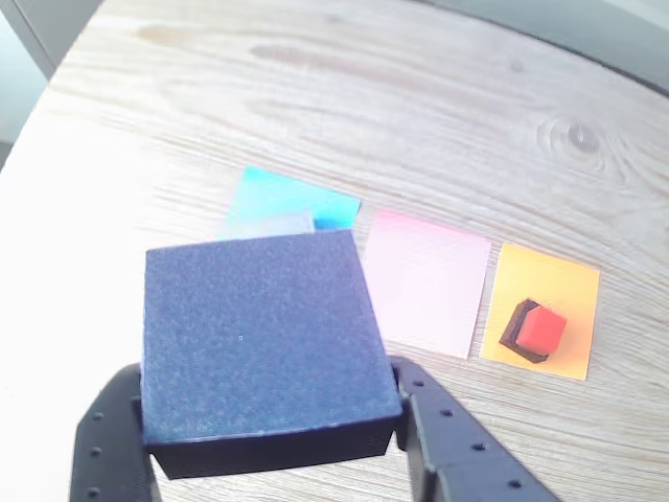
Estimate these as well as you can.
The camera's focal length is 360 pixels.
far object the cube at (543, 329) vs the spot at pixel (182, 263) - The cube at (543, 329).
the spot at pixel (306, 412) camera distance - 100 mm.
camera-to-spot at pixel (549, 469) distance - 365 mm.
